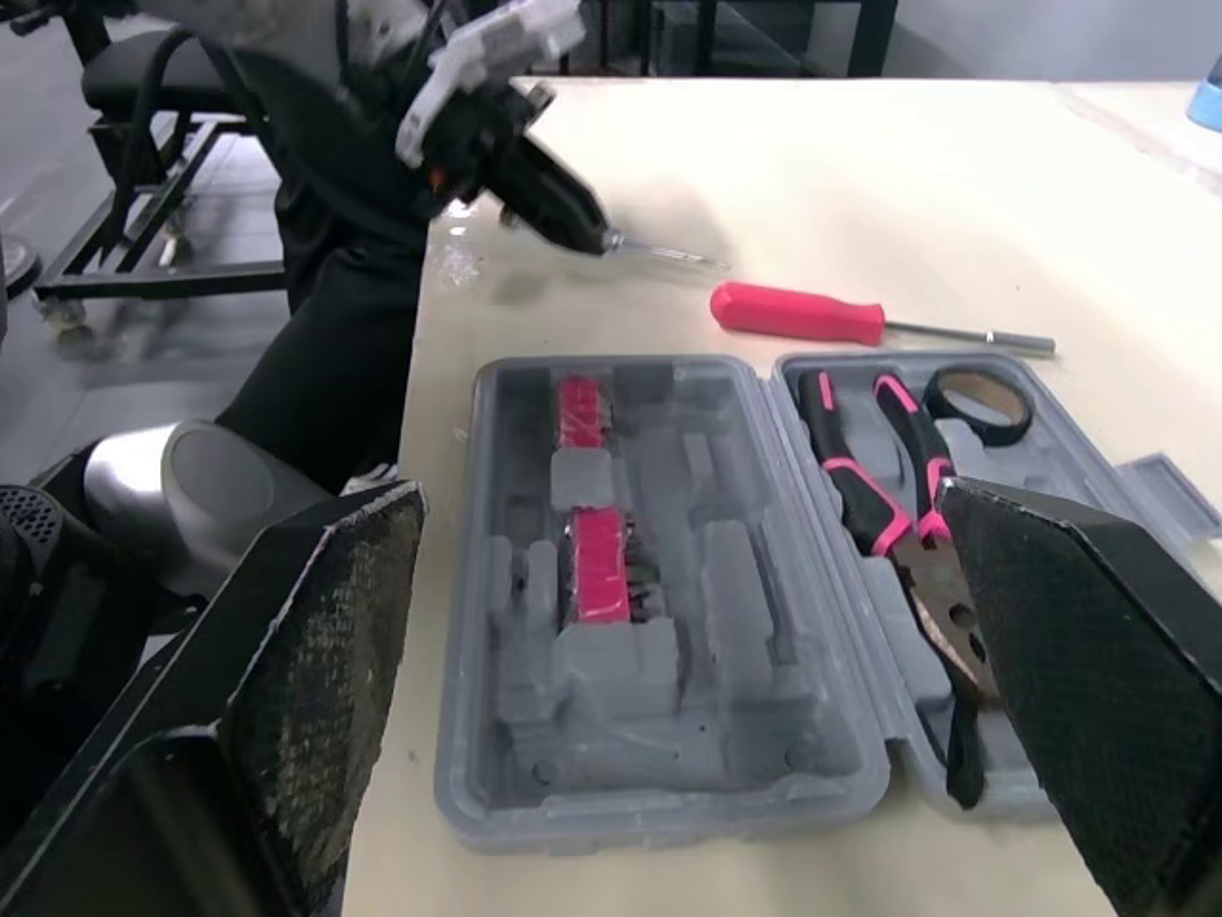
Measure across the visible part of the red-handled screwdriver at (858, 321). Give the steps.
Physical size ≈ 16.8 cm
Edges: (710, 303), (1055, 345)
Size in pixels = √((1055 − 710)² + (345 − 303)²) = 348 px
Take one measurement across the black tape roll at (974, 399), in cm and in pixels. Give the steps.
Physical size ≈ 4.2 cm
Edges: (932, 376), (1027, 428)
Size in pixels = √((1027 − 932)² + (428 − 376)²) = 108 px
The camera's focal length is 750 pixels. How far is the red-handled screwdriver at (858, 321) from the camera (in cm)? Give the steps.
Depth = focal length × physical size / size in pixels = 750 × 16.8 / 348 = 36.2 cm
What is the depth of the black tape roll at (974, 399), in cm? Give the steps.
Depth = focal length × physical size / size in pixels = 750 × 4.2 / 108 = 29.2 cm
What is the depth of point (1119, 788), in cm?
6.7
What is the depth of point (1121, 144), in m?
0.59
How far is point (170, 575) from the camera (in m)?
0.38
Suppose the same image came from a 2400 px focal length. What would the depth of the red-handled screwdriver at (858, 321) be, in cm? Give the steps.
Depth = focal length × physical size / size in pixels = 2400 × 16.8 / 348 = 115.9 cm
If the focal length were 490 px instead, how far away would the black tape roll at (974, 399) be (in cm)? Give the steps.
Depth = focal length × physical size / size in pixels = 490 × 4.2 / 108 = 19.1 cm
